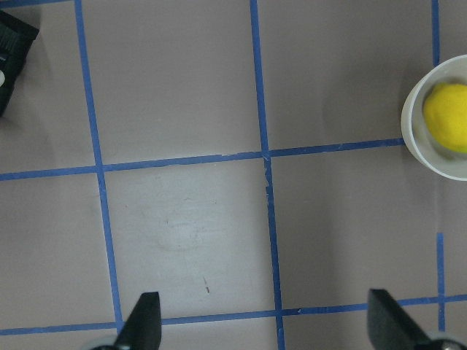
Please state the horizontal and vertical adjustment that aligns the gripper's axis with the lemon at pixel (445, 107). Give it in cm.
24.9 cm to the right and 11.3 cm up in the gripper's own frame.
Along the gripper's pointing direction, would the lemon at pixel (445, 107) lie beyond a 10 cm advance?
yes
